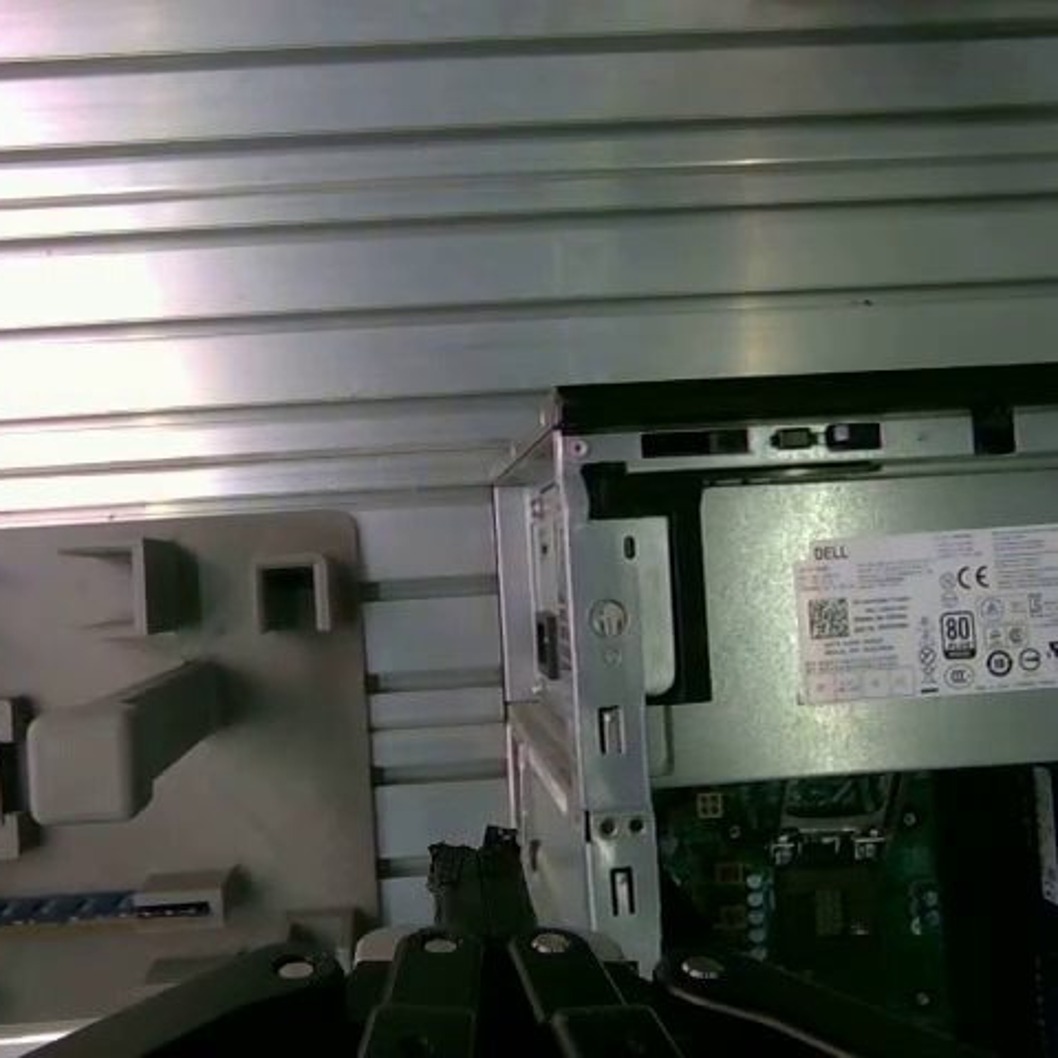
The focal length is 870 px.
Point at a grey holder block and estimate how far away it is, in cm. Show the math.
Position in the image: (98, 754)
Endpoints: (107, 696), (145, 802)
Size in the image = sqrt((145 - 107)^2 + (802 - 696)^2) = 113 px
True size ≈ 3.1 cm
Depth = focal length * true size / size in the image = 870 * 3.1 / 113 = 23.9 cm
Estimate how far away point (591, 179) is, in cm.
38.8
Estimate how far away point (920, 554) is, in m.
0.224
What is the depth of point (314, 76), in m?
0.386
